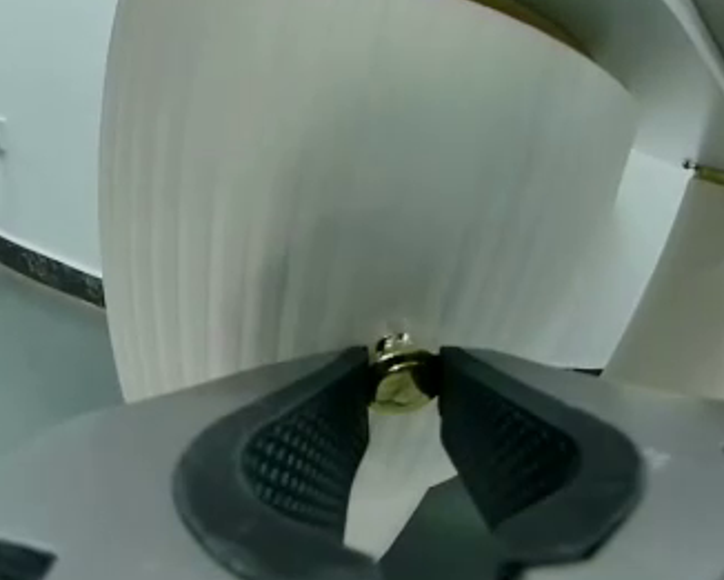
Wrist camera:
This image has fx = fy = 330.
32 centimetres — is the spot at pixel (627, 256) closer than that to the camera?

no

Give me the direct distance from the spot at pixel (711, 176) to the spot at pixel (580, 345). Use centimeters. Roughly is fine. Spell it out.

sixty-two centimetres

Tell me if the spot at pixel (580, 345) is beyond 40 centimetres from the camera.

yes

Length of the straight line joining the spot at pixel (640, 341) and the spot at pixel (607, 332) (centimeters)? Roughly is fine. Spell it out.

thirty-four centimetres

